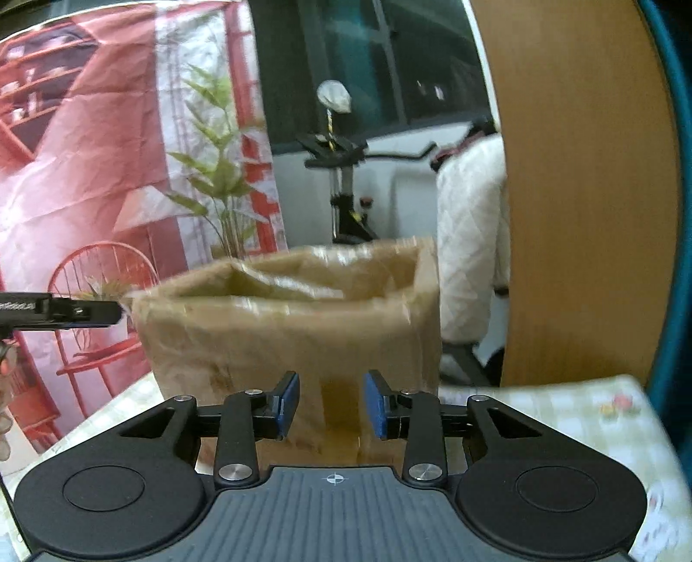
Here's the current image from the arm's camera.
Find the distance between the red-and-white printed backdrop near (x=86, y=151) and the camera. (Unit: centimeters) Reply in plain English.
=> It's 71 cm away.
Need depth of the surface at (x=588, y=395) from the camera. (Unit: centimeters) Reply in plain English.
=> 35 cm or so.
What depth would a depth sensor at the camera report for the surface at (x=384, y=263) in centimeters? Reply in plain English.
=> It's roughly 38 cm from the lens.
